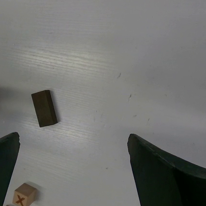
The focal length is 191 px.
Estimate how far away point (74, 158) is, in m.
0.33
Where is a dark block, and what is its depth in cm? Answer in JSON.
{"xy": [44, 108], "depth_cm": 32.2}
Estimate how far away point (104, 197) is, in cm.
32.6
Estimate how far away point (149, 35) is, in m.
0.27
